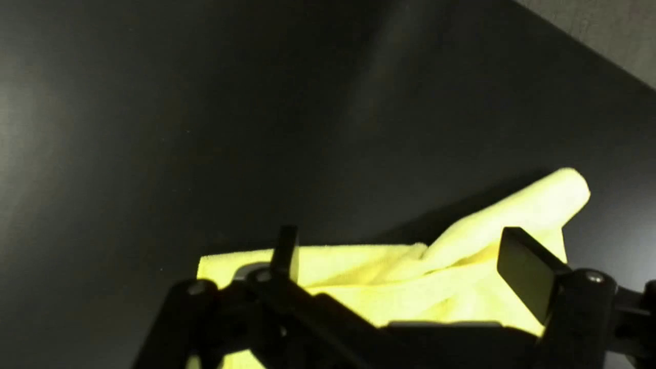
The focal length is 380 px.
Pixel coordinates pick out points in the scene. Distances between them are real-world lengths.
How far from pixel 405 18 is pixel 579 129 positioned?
0.694 feet

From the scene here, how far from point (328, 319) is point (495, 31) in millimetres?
370

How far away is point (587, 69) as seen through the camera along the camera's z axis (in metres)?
0.390

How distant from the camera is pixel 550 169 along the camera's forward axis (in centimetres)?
37.1

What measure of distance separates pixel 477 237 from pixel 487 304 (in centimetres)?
6.4

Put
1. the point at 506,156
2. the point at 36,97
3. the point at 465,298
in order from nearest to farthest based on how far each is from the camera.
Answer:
the point at 36,97 → the point at 465,298 → the point at 506,156

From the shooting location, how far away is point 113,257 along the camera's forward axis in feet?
0.902

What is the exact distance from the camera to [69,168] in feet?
0.892

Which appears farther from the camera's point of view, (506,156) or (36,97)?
(506,156)

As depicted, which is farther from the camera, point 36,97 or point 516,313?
point 516,313

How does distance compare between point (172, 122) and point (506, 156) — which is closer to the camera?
point (172, 122)

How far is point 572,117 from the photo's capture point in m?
0.382

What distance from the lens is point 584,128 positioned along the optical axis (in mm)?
385

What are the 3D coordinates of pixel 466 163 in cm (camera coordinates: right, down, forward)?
(12.7, -2.2, 35.0)

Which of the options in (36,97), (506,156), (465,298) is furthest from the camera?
(506,156)

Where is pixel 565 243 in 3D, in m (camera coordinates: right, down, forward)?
(0.233, 0.057, 0.371)

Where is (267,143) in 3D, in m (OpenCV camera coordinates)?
(-0.051, -0.035, 0.308)

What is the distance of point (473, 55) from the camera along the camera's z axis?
35.9 centimetres

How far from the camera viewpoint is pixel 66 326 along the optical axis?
10.42 inches

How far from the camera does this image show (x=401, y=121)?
0.338 metres

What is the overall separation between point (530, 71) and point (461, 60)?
0.077 meters

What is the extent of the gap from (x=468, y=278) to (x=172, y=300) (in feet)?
0.857

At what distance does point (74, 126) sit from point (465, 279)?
0.321 metres
